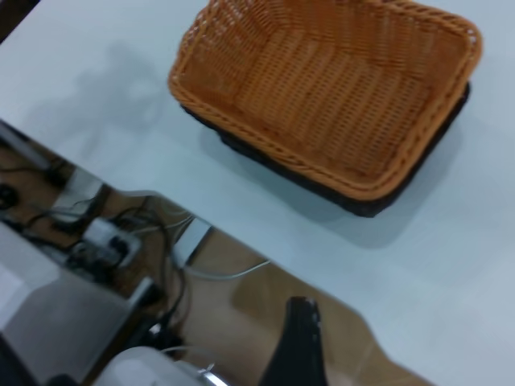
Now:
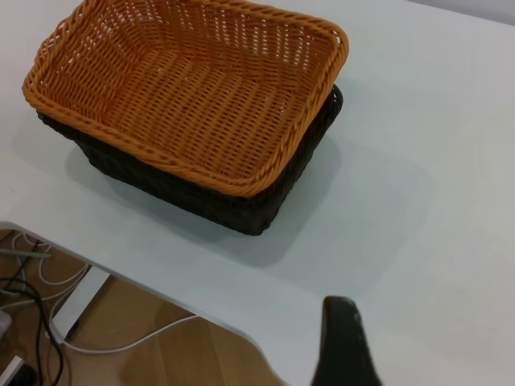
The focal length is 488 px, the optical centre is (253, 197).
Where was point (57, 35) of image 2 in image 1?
[195, 27]
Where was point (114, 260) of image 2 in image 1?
[243, 233]
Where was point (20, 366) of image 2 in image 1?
[150, 285]
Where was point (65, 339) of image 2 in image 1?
[186, 263]
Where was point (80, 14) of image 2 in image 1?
[216, 3]
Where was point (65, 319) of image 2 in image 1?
[185, 246]
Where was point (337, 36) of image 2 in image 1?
[472, 35]
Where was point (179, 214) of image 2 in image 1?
[299, 194]
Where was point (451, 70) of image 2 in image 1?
out of view
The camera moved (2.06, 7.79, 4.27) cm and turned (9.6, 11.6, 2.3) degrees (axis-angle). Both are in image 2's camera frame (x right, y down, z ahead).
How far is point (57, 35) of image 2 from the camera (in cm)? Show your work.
Same point in image 1: (195, 27)
Lens distortion: small
Without the rotation = (195, 27) rotated by (-9.6, -11.6, -2.3) degrees = (90, 113)
Shift in y = 113 - 35 = 78 px
Pixels from centre = 113 - 197 = -84 px
Depth = (focal length × move down - pixels from centre × move ahead) / shift = (488 × 7.79 - (-84) × 4.27) / 78 = (3801.52 - (-358.68)) / 78 = 4160.2 / 78 = 53.3 cm
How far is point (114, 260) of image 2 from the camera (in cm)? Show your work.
Same point in image 1: (243, 233)
Lens distortion: small
Without the rotation = (243, 233) rotated by (-9.6, -11.6, -2.3) degrees = (144, 322)
Shift in y = 322 - 260 = 62 px
Pixels from centre = 322 - 197 = 125 px
Depth = (focal length × move down - pixels from centre × move ahead) / shift = (488 × 7.79 - 125 × 4.27) / 62 = (3801.52 - 533.75) / 62 = 3267.77 / 62 = 52.7 cm
